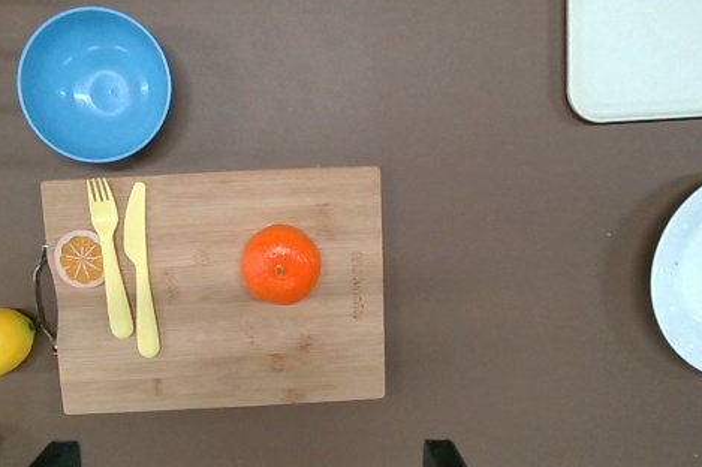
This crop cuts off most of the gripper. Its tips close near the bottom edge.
Between the orange at (x=280, y=256) and the cutting board at (x=237, y=350), the end-of-arm tool is nearest to the orange.
